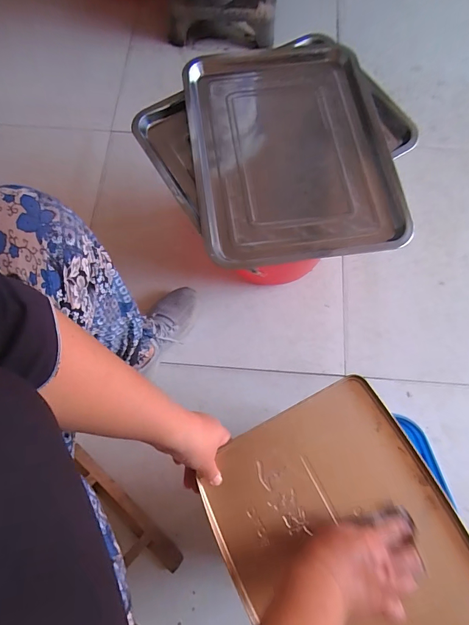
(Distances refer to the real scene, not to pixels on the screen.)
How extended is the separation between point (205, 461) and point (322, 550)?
15.6 cm

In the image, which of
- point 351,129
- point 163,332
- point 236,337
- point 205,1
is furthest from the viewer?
point 205,1

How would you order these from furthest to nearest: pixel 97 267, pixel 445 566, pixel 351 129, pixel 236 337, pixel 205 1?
pixel 205 1
pixel 236 337
pixel 351 129
pixel 445 566
pixel 97 267

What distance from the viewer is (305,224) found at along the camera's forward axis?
513mm

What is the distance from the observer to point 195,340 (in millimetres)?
773

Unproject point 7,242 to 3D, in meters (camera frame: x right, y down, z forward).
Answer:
(-0.196, -0.061, 0.313)

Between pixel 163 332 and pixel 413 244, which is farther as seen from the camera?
pixel 413 244

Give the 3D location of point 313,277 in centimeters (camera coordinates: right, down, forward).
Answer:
(17.7, -7.8, 80.9)

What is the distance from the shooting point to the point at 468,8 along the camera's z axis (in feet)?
3.144

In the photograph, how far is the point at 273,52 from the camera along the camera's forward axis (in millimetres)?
593

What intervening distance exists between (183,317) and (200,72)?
42.9cm

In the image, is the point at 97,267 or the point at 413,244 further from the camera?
the point at 413,244

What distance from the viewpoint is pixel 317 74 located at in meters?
0.596

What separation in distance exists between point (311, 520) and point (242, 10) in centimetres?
114.5

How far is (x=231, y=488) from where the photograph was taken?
479 millimetres

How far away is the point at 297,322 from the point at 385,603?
0.490 metres

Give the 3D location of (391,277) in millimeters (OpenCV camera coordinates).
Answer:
(362, -81, 837)

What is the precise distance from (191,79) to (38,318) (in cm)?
49.2

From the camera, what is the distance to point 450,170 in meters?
0.891

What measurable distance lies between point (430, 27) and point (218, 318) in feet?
3.207

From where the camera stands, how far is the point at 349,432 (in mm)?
494

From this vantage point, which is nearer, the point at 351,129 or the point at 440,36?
the point at 351,129

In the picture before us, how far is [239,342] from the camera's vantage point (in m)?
0.776
